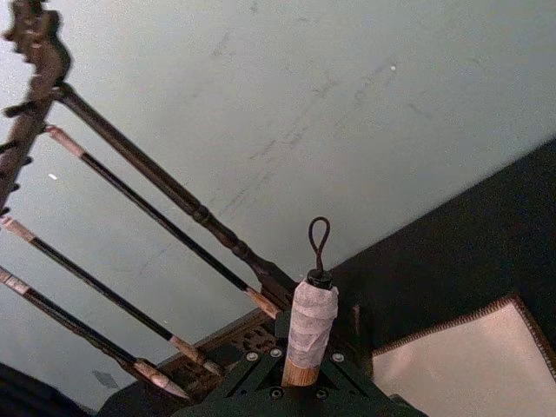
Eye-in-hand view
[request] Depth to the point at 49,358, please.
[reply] ~0.802 meters
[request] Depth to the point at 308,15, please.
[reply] ~0.309 meters
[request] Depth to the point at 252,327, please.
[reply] ~0.314 meters
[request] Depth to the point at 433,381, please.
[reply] ~0.250 meters
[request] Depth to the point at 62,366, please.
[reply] ~0.810 meters
